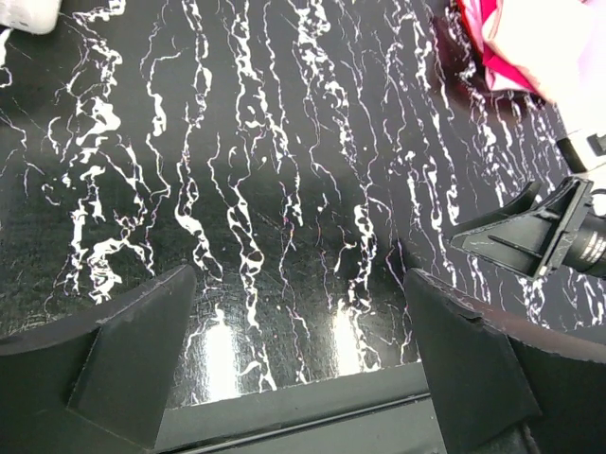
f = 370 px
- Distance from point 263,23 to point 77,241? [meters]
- I'd say 0.376 m.
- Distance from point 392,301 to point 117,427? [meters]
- I'd say 0.404 m.
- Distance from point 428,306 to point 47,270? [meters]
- I'd say 0.327 m.
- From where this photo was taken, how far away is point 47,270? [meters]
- The camera is 0.318 m from point 47,270.
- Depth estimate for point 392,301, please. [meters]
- Around 0.461 m.
